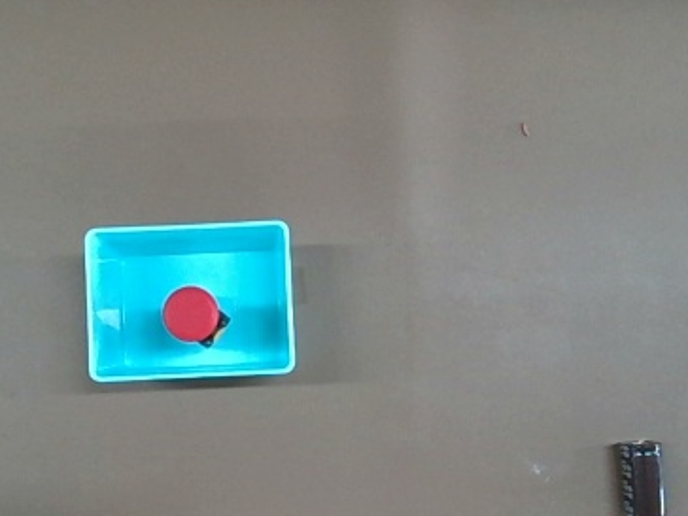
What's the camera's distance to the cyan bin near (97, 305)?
around 526 millimetres
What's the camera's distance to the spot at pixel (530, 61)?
around 631 millimetres
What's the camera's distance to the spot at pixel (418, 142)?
around 614 millimetres
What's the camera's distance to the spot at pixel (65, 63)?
around 605 millimetres
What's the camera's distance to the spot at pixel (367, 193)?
around 605 millimetres
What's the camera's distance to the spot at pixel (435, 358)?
around 588 millimetres
